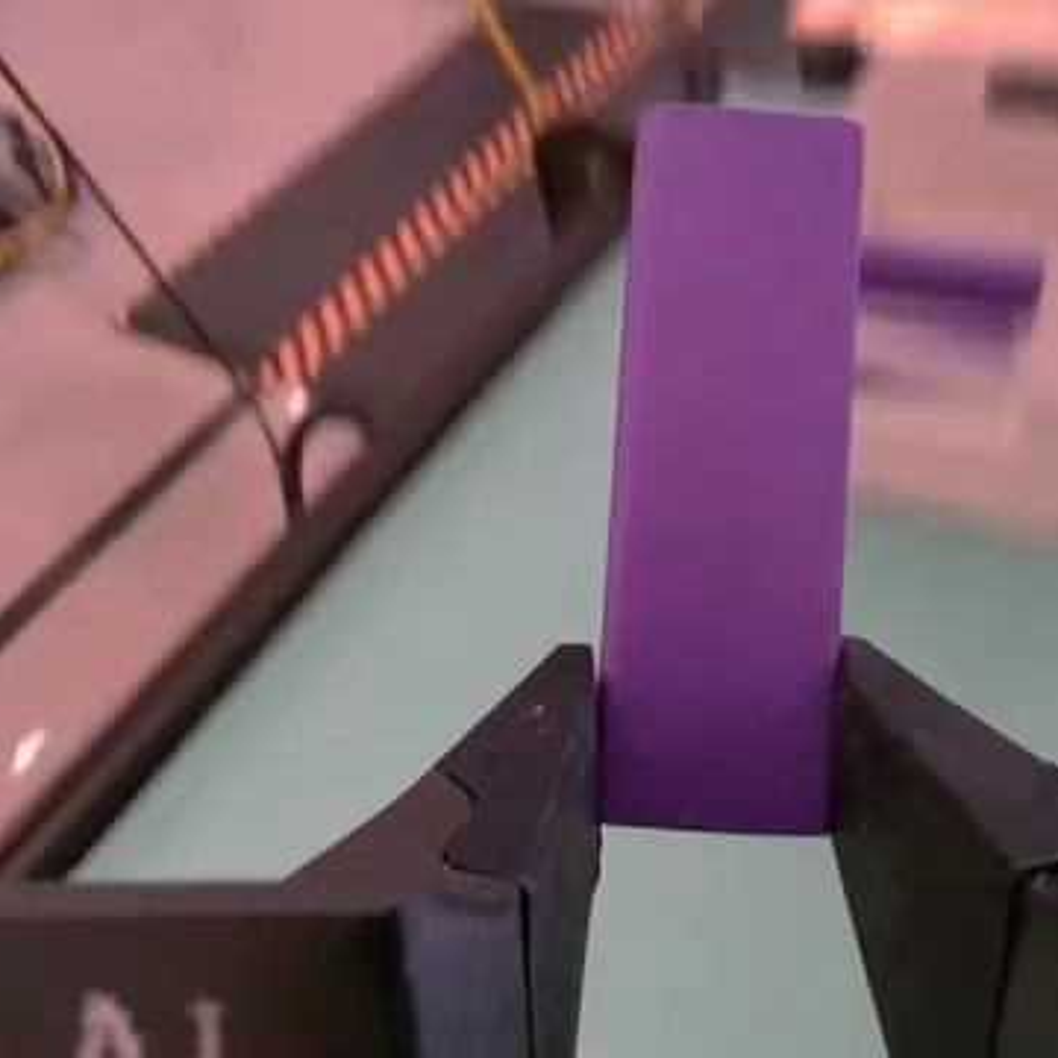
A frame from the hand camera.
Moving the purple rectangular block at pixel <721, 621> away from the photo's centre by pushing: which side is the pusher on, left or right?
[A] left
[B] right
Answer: [A] left
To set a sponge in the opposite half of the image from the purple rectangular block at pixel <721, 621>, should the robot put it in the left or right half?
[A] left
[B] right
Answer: [A] left
